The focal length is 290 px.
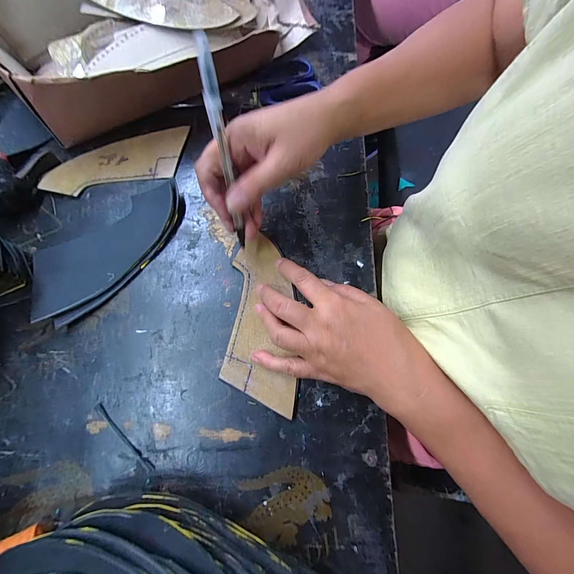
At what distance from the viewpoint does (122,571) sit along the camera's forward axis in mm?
185

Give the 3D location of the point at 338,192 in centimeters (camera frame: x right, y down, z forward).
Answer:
(6.0, -10.9, 33.3)

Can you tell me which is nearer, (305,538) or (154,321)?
(305,538)

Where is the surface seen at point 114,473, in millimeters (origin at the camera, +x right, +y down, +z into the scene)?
(-150, 162, 248)

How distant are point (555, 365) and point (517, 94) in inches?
6.34

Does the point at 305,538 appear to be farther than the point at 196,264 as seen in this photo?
No

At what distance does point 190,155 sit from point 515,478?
16.68 inches

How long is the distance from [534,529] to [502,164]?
236 millimetres

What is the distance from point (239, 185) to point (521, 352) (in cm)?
22.5

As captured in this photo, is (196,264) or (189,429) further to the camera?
(196,264)

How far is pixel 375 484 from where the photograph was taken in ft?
0.802

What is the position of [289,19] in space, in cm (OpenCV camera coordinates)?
(0.4, -35.9, 38.6)

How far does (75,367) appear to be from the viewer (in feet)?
0.895

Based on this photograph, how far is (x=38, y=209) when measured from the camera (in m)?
0.322

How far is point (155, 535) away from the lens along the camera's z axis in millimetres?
199

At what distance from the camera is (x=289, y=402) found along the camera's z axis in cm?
25.9

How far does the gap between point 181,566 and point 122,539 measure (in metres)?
0.044

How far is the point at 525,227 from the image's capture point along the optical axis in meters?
0.158

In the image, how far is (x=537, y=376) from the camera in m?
0.153

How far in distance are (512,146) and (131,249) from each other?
1.072 ft

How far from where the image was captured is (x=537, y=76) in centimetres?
16.6
